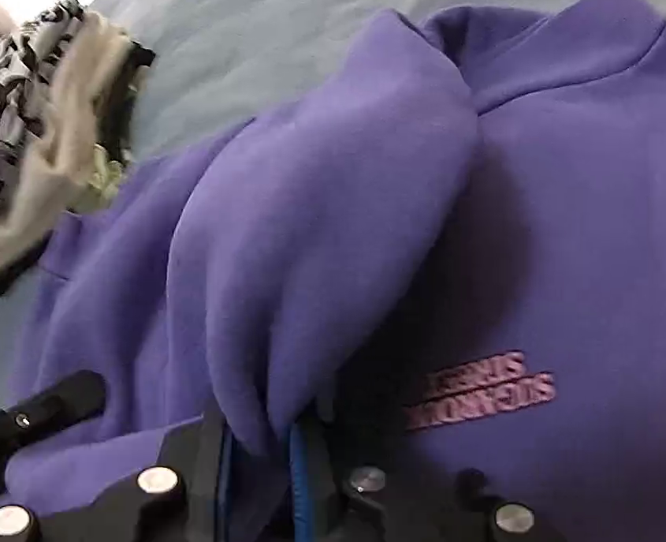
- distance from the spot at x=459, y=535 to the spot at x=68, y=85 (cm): 47.7
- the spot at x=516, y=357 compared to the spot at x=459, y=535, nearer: spot at x=459, y=535
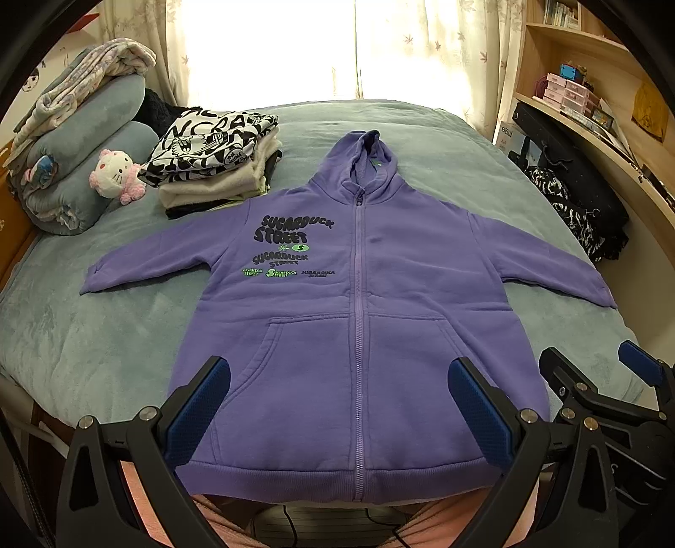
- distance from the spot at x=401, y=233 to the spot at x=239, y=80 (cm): 126.5
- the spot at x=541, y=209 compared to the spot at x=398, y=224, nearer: spot at x=398, y=224
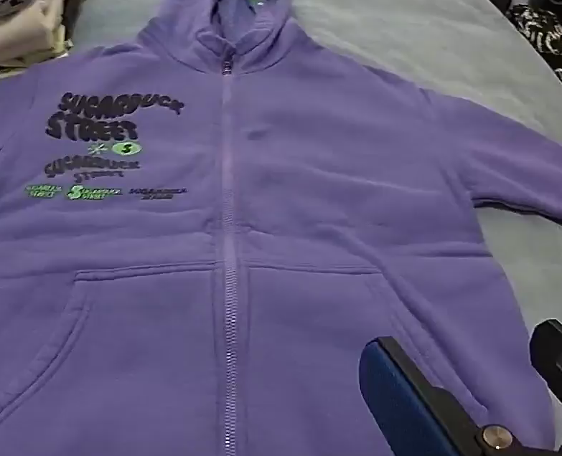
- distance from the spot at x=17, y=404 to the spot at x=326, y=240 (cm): 25.7
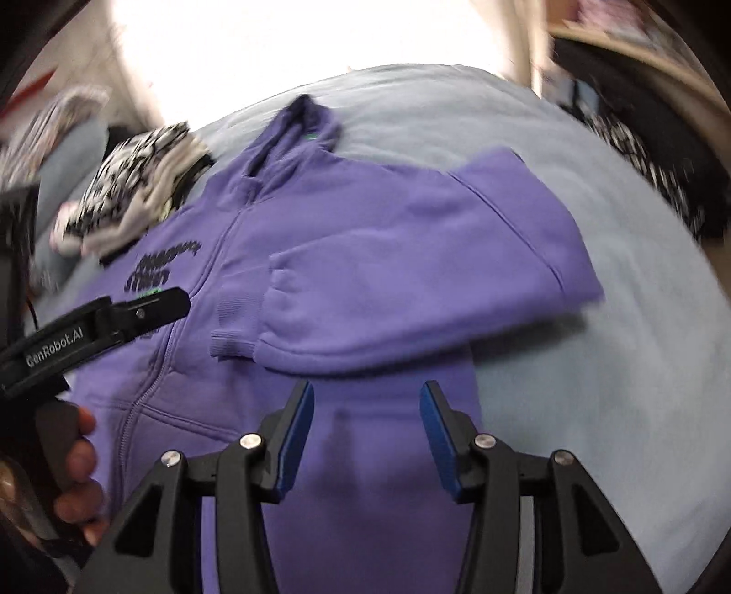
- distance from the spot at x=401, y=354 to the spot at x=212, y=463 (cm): 10.8
